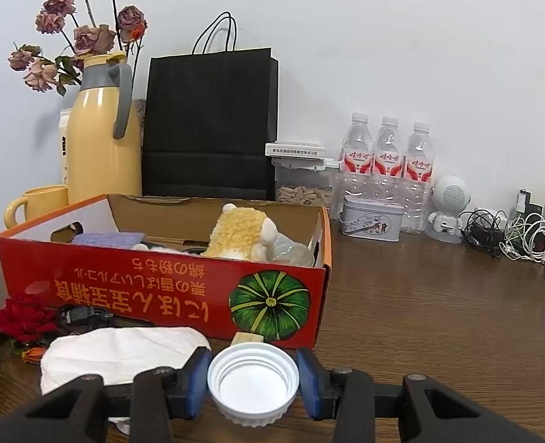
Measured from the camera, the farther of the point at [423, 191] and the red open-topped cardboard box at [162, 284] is the point at [423, 191].
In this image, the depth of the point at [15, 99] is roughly 78.5 cm.
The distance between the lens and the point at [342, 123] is 68.4 cm.
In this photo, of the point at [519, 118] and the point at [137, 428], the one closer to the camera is the point at [137, 428].
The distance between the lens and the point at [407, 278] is 42.0 cm.
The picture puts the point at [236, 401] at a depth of 10.7 cm.
